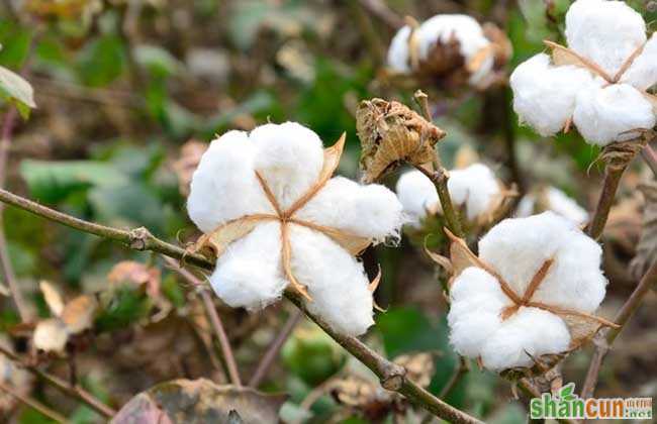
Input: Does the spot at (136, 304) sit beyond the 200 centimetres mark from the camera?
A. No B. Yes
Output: A
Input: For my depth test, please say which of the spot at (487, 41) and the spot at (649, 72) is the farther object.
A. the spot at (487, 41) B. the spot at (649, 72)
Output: A
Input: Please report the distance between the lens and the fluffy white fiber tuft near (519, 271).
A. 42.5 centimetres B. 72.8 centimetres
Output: B
